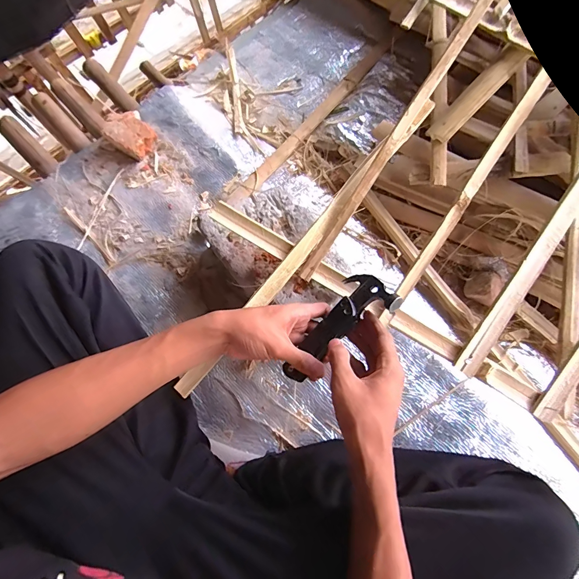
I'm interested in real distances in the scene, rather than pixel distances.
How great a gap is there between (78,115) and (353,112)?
0.593 metres

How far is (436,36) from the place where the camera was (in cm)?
57.8

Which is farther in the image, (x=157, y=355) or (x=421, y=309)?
(x=421, y=309)

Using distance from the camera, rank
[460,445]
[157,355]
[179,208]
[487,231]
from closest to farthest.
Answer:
[157,355] < [460,445] < [487,231] < [179,208]

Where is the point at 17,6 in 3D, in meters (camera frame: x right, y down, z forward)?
(-0.605, -0.629, 0.766)

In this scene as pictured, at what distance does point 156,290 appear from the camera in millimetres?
577

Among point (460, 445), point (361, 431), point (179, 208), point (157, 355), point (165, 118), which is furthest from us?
point (165, 118)

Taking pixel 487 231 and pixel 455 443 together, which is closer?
pixel 455 443

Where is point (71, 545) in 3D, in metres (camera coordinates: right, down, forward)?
(-0.214, 0.252, 0.338)

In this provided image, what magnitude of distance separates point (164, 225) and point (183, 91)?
1.071ft

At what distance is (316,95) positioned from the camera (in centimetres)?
72.9

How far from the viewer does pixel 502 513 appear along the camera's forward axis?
1.109 feet

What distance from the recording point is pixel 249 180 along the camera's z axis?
0.642 meters

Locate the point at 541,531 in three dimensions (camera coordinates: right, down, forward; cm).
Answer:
(23.9, 22.9, 32.6)

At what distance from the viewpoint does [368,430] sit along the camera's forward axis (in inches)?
12.69

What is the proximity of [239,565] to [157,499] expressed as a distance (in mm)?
106

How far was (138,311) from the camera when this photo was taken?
56.3 cm

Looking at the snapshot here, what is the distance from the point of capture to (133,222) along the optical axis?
61.8 cm

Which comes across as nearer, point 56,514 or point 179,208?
point 56,514

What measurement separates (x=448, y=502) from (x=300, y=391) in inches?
9.06

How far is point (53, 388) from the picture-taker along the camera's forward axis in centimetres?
32.7

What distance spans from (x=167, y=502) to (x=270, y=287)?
26.3 centimetres

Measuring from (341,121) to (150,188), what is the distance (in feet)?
1.326
